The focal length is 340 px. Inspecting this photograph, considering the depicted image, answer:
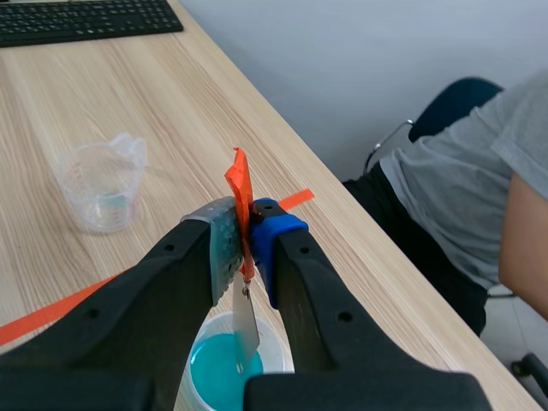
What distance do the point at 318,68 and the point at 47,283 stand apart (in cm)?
81.0

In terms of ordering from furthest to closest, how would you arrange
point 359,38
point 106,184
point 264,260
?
point 359,38 → point 106,184 → point 264,260

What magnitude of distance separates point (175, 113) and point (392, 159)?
53.4 centimetres

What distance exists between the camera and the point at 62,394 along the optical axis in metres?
0.043

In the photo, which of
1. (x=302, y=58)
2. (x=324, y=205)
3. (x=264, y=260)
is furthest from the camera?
(x=302, y=58)

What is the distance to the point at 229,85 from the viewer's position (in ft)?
2.212

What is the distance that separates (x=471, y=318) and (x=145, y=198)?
0.706 metres

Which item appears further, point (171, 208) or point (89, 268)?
point (171, 208)

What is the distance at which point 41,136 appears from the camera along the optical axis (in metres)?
0.501

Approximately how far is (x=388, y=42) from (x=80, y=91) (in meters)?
0.706

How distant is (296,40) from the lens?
873mm

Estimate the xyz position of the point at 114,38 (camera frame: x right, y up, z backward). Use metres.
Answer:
(-0.335, 0.337, -0.674)

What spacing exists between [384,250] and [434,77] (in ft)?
1.919

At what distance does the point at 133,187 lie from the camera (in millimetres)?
397

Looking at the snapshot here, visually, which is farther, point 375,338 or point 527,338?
point 527,338

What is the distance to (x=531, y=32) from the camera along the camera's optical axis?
2.422ft

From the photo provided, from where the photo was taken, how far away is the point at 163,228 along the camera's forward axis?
18.24 inches

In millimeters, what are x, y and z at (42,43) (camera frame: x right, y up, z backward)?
(-439, 298, -614)

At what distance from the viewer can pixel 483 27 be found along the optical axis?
29.76 inches

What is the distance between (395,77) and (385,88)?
0.039m

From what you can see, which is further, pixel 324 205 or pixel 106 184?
pixel 324 205

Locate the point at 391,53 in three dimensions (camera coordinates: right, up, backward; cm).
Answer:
(29.0, 38.7, -85.6)

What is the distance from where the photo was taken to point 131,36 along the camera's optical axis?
2.265ft
